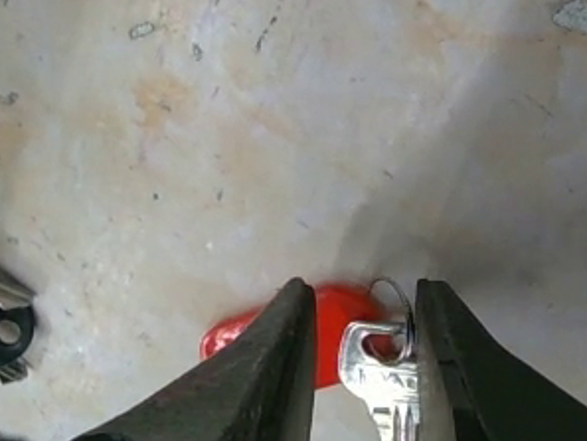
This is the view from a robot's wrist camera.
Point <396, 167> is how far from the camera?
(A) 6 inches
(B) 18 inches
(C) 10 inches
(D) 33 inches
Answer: (A)
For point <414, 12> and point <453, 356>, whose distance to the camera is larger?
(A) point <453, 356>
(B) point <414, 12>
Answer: (B)
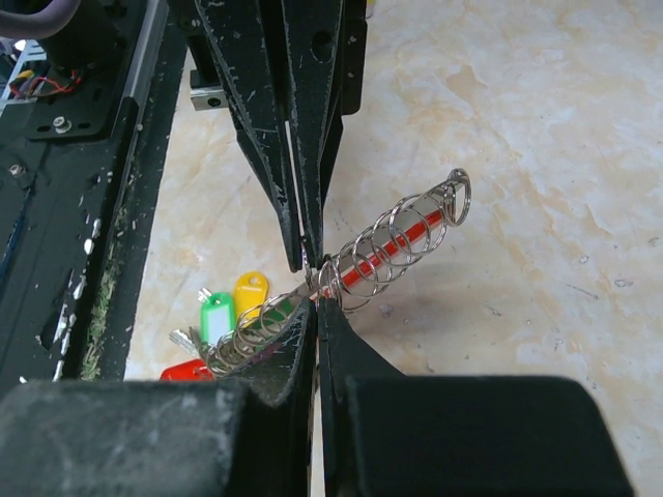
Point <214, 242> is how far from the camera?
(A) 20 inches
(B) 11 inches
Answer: (B)
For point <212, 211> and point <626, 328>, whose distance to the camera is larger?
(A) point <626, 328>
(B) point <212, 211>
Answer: (B)
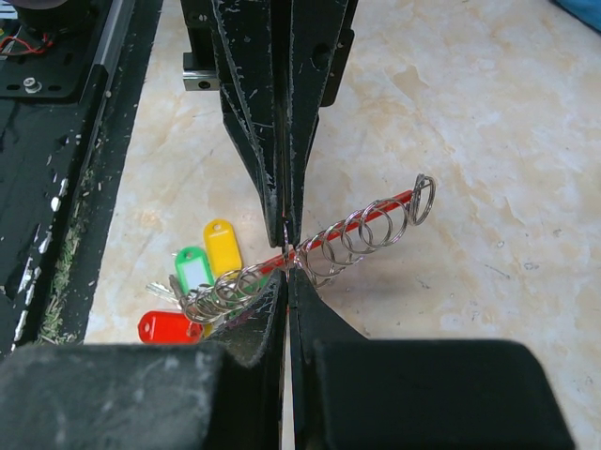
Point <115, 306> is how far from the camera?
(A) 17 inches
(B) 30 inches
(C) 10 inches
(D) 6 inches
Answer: (C)
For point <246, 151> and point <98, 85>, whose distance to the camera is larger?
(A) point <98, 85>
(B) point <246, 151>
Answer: (A)
